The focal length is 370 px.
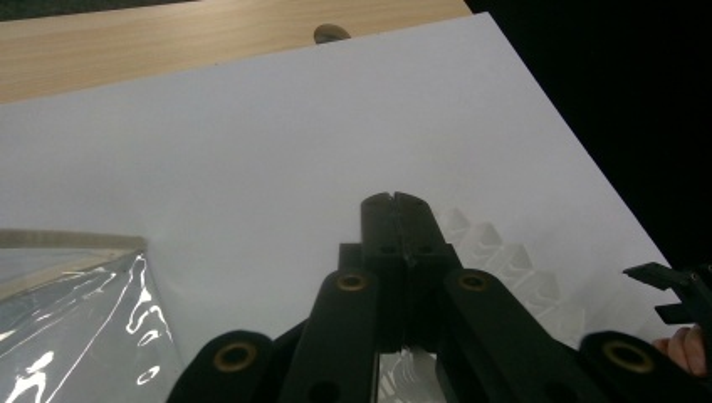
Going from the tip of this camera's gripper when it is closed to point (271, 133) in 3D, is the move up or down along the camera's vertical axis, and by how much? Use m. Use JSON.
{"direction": "up", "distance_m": 0.073}

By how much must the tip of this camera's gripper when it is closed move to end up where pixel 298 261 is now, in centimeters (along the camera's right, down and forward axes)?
(-6.0, 4.4, 20.3)

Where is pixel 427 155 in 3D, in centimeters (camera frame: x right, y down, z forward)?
(7.8, -5.1, 40.2)

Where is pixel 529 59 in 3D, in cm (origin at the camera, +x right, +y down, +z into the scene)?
(27.2, -22.3, 56.8)

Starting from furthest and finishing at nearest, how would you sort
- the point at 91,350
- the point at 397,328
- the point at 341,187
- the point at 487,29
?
the point at 487,29, the point at 341,187, the point at 91,350, the point at 397,328

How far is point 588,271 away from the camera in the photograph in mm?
414

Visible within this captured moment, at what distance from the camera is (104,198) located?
0.939 feet

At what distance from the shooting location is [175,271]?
28.4 centimetres

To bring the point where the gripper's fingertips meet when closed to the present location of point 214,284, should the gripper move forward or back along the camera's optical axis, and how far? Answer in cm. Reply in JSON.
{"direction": "forward", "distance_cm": 17.6}

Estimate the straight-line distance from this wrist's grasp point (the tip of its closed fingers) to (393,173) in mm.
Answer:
270

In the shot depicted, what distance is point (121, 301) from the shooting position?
10.38 inches

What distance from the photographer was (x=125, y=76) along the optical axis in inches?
13.59

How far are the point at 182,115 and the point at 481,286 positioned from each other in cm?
33.0

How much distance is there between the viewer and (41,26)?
33.8 cm

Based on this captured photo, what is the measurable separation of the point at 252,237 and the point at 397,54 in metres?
0.28

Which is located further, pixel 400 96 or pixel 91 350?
pixel 400 96

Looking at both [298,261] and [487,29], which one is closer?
[298,261]

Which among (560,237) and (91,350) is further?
(560,237)

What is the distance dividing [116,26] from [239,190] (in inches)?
8.59

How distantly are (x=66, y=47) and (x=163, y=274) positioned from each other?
241 millimetres

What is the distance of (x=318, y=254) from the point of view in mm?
323

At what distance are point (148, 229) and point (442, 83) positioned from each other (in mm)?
358

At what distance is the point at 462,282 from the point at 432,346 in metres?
0.02

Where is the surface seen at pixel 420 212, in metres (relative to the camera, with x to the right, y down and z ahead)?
(0.018, 0.003, 0.104)

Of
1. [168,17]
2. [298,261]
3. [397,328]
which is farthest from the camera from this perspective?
[168,17]

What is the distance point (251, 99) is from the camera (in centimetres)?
35.7

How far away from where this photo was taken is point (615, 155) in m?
0.56
